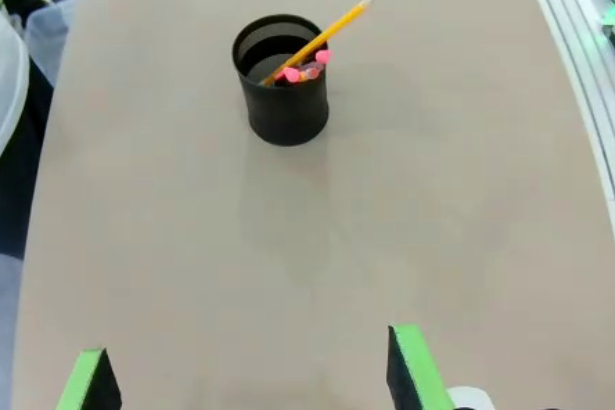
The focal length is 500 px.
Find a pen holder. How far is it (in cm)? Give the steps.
Location: (286, 112)
Endpoints: (271, 15), (294, 145)
Span in the image = √((294 - 271)² + (145 - 15)²) = 132 px
True span ≈ 12.6 cm
Distance = focal length × true span / span in the image = 500 × 12.6 / 132 = 47.7 cm
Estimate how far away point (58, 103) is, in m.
0.563
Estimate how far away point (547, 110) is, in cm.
46.1
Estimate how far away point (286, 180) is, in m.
0.480
